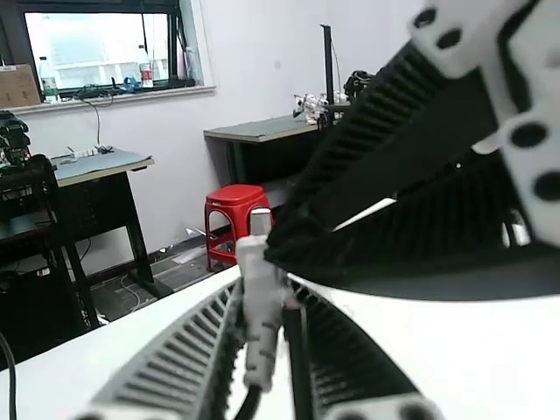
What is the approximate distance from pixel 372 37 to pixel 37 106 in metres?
2.090

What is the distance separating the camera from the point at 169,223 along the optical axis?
7.623 feet

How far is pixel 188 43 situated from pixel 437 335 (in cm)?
230.5

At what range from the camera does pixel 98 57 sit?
2.032 m

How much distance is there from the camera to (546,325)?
395 millimetres

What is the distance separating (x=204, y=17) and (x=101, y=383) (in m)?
2.250

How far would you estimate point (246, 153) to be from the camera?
7.700 feet

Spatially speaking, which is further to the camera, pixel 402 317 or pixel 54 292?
pixel 54 292

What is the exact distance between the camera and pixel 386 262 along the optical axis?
0.335 feet

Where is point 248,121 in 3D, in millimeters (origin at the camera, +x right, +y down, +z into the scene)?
(-198, -571, 2532)

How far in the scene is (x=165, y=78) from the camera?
227.9cm

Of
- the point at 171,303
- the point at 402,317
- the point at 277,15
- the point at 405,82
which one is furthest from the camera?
the point at 277,15

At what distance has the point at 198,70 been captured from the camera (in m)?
2.325

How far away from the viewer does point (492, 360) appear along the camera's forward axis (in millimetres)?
361

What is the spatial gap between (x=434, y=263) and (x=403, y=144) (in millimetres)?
36

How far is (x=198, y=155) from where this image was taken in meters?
2.364

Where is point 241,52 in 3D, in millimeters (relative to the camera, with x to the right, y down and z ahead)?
(-237, -967, 2421)

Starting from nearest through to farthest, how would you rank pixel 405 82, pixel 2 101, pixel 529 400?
pixel 405 82
pixel 529 400
pixel 2 101

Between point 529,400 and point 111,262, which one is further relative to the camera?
point 111,262

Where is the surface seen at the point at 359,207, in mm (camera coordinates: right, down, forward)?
(25, -1, 124)

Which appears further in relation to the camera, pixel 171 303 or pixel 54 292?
pixel 54 292

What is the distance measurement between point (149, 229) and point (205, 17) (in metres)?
1.250

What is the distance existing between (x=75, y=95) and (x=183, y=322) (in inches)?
87.59
